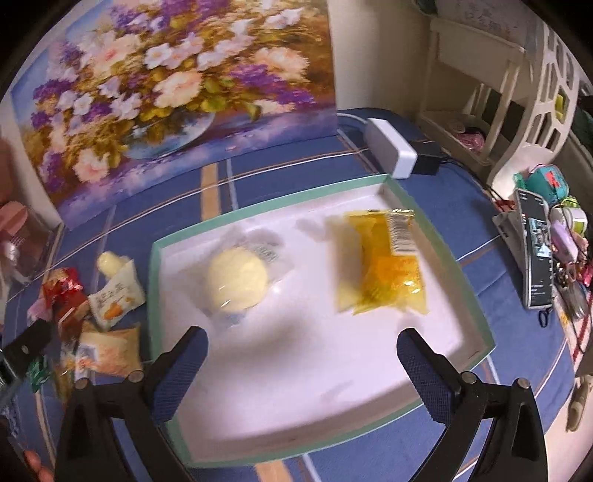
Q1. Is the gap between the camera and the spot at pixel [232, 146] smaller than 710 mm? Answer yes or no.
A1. Yes.

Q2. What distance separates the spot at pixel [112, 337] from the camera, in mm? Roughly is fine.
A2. 161 mm.

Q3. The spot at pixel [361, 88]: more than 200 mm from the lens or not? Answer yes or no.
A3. Yes.

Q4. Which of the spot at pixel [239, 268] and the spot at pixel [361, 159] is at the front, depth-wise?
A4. The spot at pixel [239, 268].

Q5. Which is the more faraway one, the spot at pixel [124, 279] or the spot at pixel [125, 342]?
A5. The spot at pixel [124, 279].

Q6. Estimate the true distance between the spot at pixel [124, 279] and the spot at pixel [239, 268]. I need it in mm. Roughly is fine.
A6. 165 mm.

